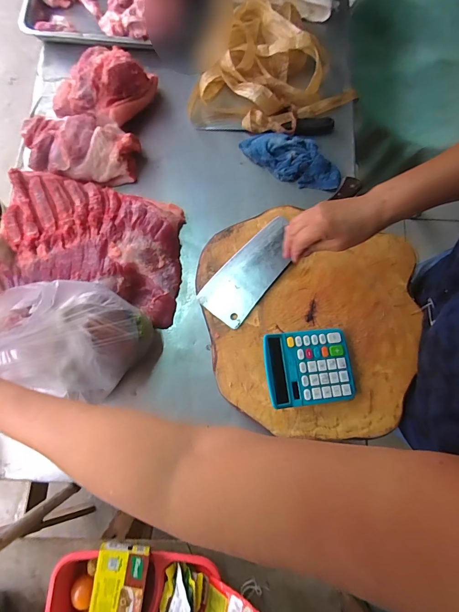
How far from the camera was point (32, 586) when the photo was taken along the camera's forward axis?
0.44 metres

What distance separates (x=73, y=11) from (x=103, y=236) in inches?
25.53

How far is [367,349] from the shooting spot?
0.56 meters

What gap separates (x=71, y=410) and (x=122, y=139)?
0.59m

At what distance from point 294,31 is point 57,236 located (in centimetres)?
70.4

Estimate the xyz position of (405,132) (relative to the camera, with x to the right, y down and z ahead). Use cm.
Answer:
(47.9, -47.1, 87.2)

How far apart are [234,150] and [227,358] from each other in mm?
492

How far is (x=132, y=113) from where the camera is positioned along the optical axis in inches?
28.77

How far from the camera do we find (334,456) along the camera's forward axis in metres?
0.21

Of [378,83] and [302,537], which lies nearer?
[302,537]

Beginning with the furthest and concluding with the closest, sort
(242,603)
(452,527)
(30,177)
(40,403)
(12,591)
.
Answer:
(30,177), (12,591), (242,603), (40,403), (452,527)

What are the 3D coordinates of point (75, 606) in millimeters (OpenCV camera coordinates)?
(-198, 387, 414)

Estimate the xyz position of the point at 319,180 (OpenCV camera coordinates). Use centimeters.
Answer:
(20.0, -28.0, 71.6)

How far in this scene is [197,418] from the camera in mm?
628

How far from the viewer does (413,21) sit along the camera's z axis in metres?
0.95

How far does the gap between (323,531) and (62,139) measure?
2.603 ft

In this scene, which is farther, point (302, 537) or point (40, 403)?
point (40, 403)

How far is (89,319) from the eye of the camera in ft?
1.67

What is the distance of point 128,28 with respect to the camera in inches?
29.62

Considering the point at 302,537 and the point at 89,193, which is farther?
the point at 89,193

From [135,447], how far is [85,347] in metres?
0.28

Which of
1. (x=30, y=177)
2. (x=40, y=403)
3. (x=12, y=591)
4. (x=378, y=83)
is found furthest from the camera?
(x=378, y=83)

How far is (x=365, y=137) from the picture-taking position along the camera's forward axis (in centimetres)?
90.3
